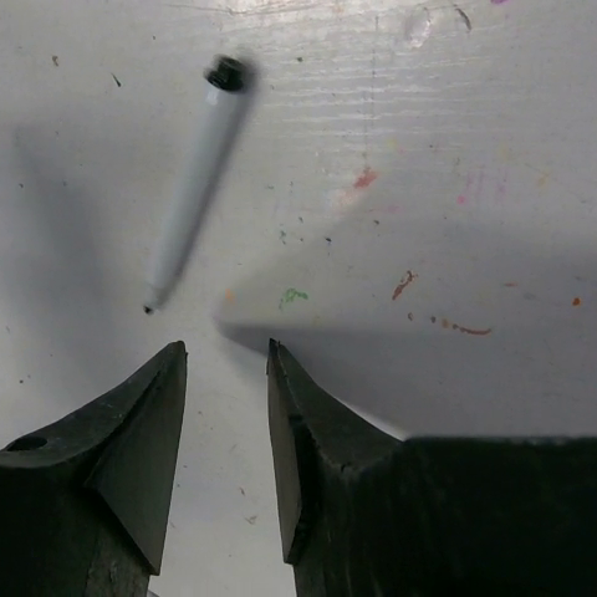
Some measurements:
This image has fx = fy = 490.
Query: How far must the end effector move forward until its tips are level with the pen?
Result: 3.2 centimeters.
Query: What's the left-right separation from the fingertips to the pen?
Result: 0.8 centimeters to the left.
